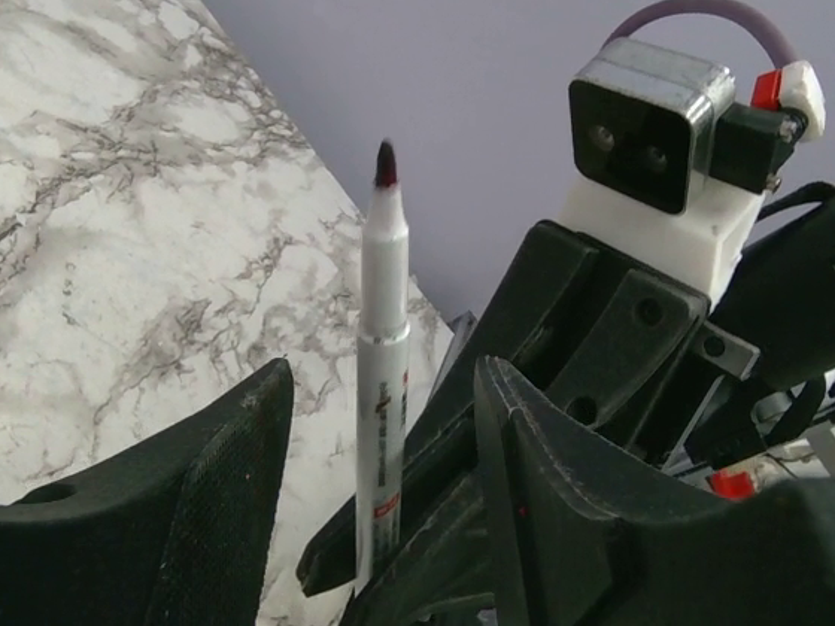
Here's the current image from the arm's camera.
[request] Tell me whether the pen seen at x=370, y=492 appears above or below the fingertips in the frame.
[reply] The pen seen at x=370, y=492 appears below the fingertips in the frame.
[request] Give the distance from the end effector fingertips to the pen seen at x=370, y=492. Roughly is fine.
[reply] Close to 3 centimetres.
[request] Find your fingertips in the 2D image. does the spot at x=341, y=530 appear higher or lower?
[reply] The spot at x=341, y=530 is lower in the 2D image.
